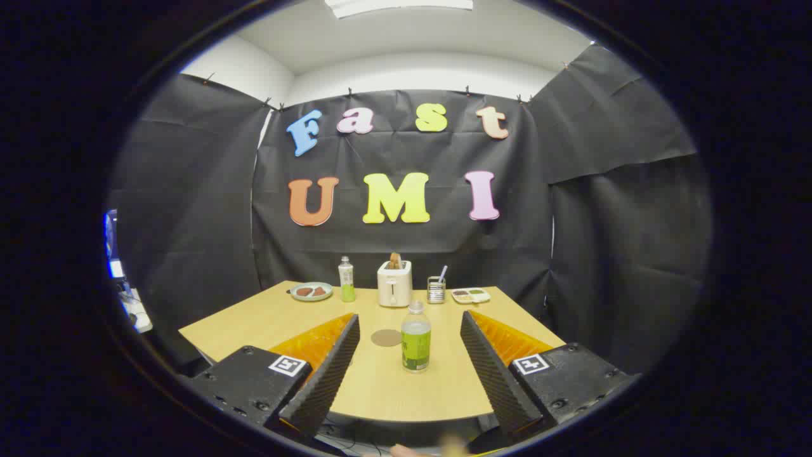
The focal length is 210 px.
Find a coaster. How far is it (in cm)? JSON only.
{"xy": [384, 337], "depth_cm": 50.1}
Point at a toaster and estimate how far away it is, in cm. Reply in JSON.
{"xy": [393, 278], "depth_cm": 71.2}
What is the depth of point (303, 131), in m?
1.020
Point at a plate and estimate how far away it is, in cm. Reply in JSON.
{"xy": [306, 297], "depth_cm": 70.8}
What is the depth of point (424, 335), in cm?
32.2
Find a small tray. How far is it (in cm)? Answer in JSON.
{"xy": [466, 296], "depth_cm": 77.8}
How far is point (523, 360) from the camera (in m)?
0.064
